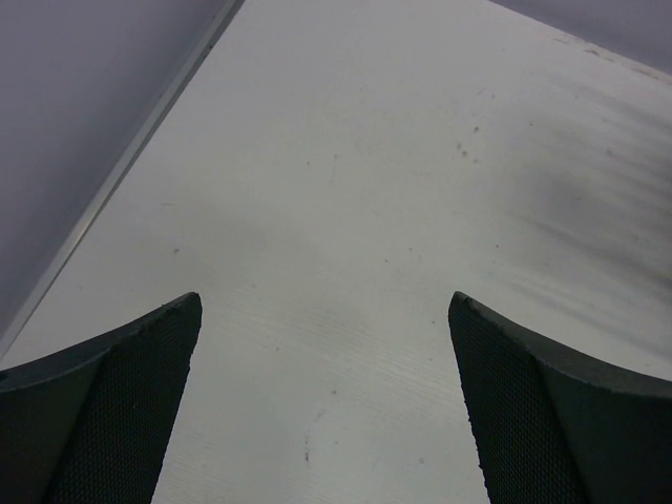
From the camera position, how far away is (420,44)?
0.482 metres

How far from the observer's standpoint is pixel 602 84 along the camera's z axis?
49.3 cm

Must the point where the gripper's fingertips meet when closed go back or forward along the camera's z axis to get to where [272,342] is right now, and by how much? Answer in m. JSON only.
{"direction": "forward", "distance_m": 0.208}

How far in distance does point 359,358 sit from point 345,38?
361 mm

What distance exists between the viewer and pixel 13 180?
0.328 metres

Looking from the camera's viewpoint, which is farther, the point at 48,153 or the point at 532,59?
the point at 532,59

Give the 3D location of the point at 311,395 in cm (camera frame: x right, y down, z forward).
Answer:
(-2.7, 11.8, 34.6)

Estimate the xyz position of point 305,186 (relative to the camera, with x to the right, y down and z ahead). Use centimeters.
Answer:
(-3.8, -6.9, 40.8)

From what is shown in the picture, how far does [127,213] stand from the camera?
0.381 meters

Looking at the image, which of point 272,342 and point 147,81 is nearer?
point 272,342

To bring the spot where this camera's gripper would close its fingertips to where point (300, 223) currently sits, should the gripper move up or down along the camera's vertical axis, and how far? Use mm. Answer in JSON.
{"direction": "up", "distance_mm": 56}

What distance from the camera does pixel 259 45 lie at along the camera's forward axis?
458 mm

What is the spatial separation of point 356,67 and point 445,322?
298 millimetres

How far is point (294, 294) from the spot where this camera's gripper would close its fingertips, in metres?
0.227

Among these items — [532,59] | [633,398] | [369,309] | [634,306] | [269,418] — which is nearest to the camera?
[633,398]

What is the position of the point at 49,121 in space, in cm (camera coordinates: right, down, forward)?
(-24.7, -11.3, 34.1)

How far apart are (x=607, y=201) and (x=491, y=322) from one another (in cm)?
42.2

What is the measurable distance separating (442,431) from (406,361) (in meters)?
0.064

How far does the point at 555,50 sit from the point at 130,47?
0.487 meters

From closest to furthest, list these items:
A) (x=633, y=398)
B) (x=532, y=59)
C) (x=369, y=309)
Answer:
(x=633, y=398)
(x=369, y=309)
(x=532, y=59)

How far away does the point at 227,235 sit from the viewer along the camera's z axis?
15.08 inches

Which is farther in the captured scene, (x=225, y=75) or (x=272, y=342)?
(x=225, y=75)

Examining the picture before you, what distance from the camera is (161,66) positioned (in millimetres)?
439

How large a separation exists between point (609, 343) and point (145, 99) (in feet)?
1.756

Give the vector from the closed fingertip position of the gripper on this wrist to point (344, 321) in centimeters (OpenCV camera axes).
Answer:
(1.0, 3.5, 22.0)

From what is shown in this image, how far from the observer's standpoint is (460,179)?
0.429 meters

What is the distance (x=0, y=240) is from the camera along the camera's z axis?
33.9cm
